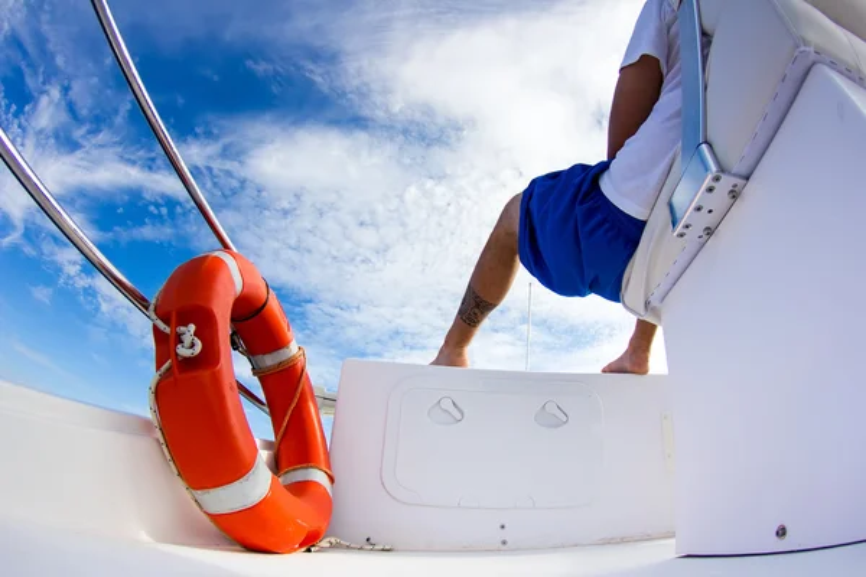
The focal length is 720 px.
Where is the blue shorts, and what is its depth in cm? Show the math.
Pixel: (576, 234)
Edge pixels: (547, 175), (614, 302)
Size in the image = √((614 - 547)² + (302 - 175)²) = 144 px
Real size ≈ 39.9 cm
Distance from the camera = focal length × real size / size in the image = 720 × 39.9 / 144 = 199.5 cm
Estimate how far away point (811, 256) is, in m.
1.288
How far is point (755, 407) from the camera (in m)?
1.394
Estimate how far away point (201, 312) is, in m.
1.592
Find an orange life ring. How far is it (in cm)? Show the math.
Pixel: (220, 410)
Edge pixels: (194, 260), (283, 551)
Size in the image = √((283 - 194)² + (551 - 260)²) = 304 px
Real size ≈ 68.3 cm
Distance from the camera = focal length × real size / size in the image = 720 × 68.3 / 304 = 161.8 cm
